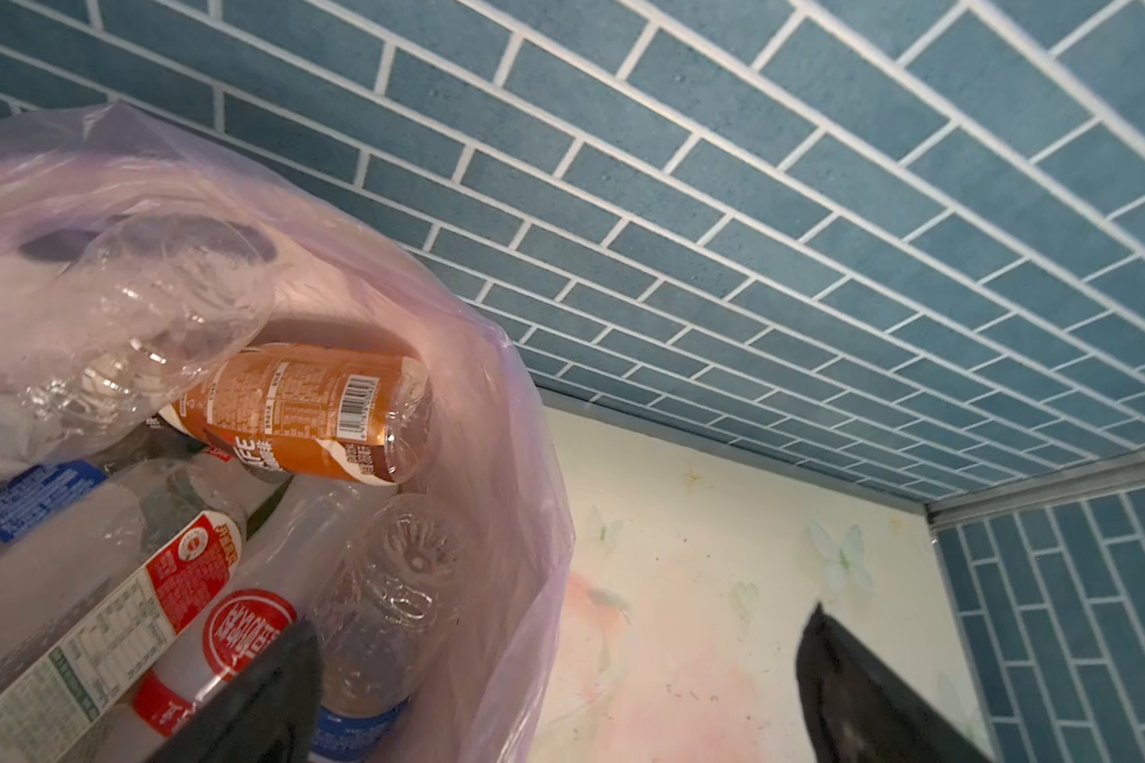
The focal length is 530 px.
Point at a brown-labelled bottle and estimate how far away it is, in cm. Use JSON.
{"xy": [303, 406], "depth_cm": 23.5}
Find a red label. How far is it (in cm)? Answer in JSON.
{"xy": [180, 578], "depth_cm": 23.0}
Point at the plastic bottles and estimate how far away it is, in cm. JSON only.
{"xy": [393, 570], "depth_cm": 24.8}
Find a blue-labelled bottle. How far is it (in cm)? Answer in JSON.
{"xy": [32, 497], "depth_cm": 23.4}
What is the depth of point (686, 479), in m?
0.64
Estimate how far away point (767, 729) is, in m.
0.55
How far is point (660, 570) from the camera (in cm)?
57.2
